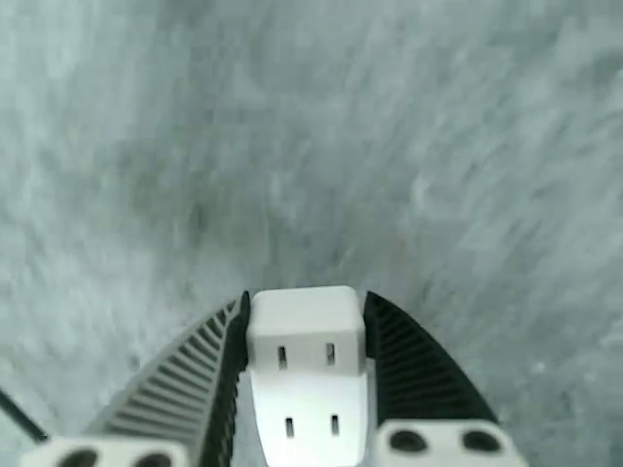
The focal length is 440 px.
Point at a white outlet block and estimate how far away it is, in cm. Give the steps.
Position in the image: (306, 335)
Endpoints: (252, 380), (366, 375)
Apparent size = sqrt((366 - 252)^2 + (380 - 375)^2) = 114 px
Actual size: about 3.0 cm
Depth = focal length * actual size / apparent size = 440 * 3.0 / 114 = 11.6 cm
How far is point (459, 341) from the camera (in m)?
0.145
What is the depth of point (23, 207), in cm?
16.6
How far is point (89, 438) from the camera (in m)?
0.075
